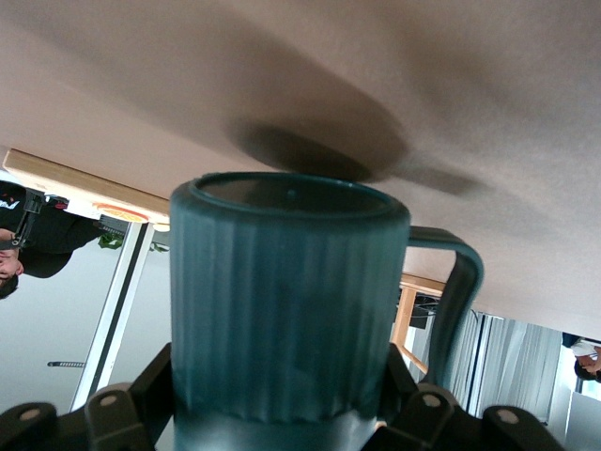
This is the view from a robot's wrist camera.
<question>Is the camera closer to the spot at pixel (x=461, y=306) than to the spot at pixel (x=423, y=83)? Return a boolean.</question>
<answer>false</answer>
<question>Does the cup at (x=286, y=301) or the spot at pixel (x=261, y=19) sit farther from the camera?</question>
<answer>the cup at (x=286, y=301)</answer>
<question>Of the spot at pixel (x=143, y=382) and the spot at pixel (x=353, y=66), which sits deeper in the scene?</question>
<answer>the spot at pixel (x=143, y=382)</answer>
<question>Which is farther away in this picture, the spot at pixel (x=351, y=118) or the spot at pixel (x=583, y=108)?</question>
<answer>the spot at pixel (x=351, y=118)</answer>
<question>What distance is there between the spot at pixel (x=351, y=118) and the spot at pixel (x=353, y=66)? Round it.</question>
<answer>roughly 1in</answer>
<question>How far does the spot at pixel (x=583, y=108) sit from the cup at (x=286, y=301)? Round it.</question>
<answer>roughly 3in</answer>
